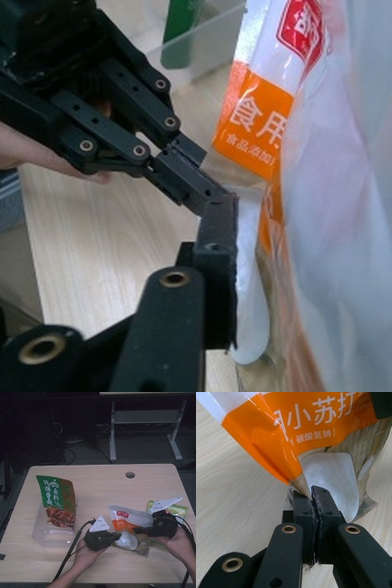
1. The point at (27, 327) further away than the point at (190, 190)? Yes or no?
Yes.
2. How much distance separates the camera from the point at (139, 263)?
Roughly 0.250 m.
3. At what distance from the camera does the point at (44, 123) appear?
Roughly 0.162 m.
